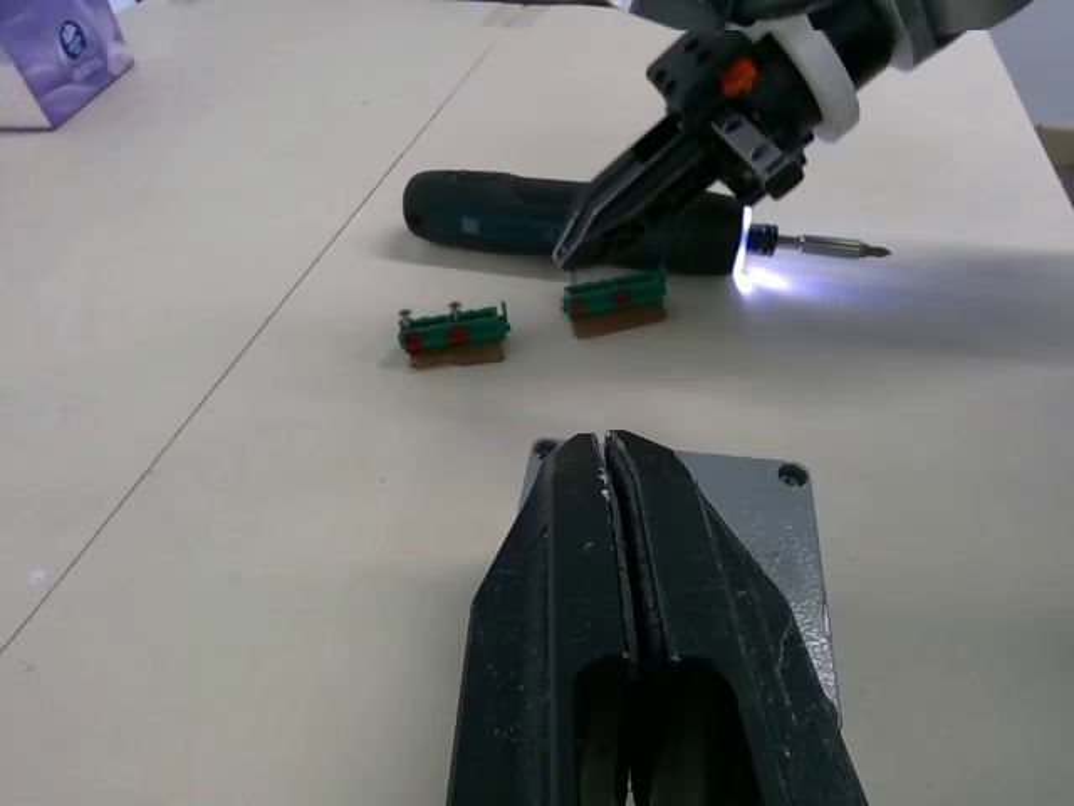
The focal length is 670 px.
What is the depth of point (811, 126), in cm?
25.8
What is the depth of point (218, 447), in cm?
27.8
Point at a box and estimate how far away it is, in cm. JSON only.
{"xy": [64, 51], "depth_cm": 47.7}
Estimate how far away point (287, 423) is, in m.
0.285
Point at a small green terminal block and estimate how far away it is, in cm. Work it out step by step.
Pixel: (464, 336)
Opposite edges: (398, 336), (509, 332)
Size in the image = sqrt((509 - 398)^2 + (336 - 332)^2) = 111 px
Actual size: about 4.9 cm
Distance from the camera = focal length * actual size / size in the image = 670 * 4.9 / 111 = 29.6 cm
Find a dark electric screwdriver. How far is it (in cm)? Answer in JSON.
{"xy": [500, 214], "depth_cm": 33.4}
